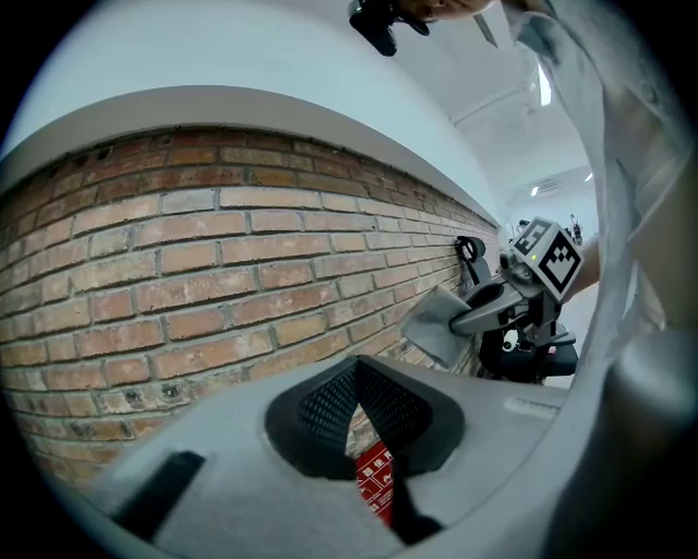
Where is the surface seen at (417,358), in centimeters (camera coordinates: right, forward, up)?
(24.0, 54.5, -29.9)

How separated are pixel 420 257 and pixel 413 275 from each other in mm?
98

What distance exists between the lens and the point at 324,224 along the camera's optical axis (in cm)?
39.9

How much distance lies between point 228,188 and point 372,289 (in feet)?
1.409

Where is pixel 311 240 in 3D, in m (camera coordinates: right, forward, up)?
(-0.094, 0.373, 0.086)

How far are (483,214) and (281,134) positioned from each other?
1.917 metres

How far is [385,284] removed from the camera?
0.492 metres

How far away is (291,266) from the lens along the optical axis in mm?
339

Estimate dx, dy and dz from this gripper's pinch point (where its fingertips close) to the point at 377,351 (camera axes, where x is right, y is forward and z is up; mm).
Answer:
(67, 333, -157)

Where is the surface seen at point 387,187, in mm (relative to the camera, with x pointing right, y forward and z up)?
(138, 577, 346)

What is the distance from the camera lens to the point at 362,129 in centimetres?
34.9

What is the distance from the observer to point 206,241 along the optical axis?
0.805ft

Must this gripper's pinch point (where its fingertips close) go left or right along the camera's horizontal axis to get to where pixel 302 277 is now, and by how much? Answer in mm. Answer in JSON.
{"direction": "left", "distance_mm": 115}

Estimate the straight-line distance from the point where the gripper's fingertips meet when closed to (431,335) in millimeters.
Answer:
152

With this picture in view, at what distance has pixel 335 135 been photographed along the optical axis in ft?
1.189

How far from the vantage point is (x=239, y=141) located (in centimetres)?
28.3

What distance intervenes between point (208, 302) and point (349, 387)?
0.293 metres

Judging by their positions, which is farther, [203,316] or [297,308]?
[297,308]

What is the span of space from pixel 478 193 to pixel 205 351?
6.115ft

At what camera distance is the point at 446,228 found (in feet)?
2.776

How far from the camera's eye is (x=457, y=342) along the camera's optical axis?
20.7 centimetres

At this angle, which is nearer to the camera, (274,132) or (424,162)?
(274,132)

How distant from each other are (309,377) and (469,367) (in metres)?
1.234

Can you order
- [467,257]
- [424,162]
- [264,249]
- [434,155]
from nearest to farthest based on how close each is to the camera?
[264,249]
[424,162]
[434,155]
[467,257]

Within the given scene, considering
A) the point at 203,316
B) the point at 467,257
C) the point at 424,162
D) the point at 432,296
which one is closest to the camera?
the point at 432,296

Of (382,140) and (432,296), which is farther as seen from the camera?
(382,140)

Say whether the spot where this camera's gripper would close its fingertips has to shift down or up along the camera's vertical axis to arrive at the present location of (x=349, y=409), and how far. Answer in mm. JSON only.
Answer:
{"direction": "down", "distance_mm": 36}
